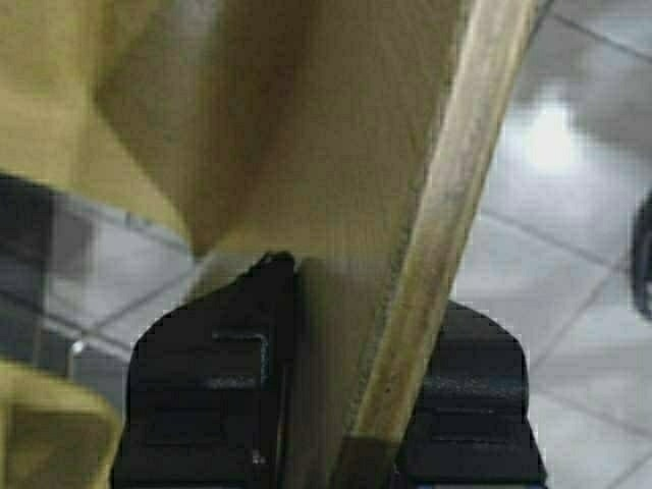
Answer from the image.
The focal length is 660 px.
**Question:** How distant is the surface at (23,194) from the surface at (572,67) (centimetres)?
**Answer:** Roughly 85.2 cm.

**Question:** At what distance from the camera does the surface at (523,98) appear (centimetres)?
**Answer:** 84.6 cm from the camera.

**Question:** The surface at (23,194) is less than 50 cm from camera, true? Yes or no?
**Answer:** No.

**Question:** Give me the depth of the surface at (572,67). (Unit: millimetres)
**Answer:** Roughly 814 mm.

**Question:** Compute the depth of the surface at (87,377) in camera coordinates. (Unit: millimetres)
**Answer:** Looks like 1279 mm.

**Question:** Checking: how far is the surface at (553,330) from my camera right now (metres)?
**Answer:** It's 1.039 m away.

